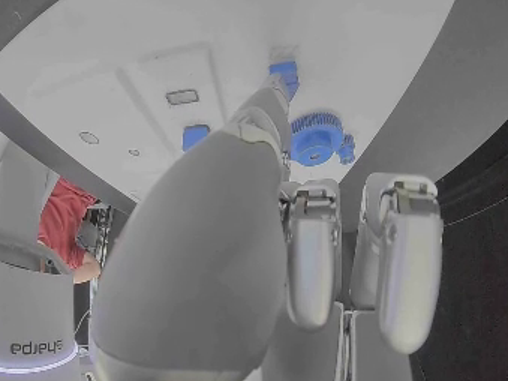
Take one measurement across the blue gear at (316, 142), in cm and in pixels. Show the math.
True size: about 4.6 cm
Opposite edges: (316, 113), (316, 164)
Size in pixels = 164 - 113 = 51 px
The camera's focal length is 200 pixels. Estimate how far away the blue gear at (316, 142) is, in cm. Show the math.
Depth = focal length * true size / size in pixels = 200 * 4.6 / 51 = 18.0 cm
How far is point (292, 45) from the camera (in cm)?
11.7
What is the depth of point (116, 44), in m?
0.113
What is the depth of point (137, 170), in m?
0.260
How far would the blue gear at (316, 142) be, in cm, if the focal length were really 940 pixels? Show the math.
Depth = focal length * true size / size in pixels = 940 * 4.6 / 51 = 84.8 cm
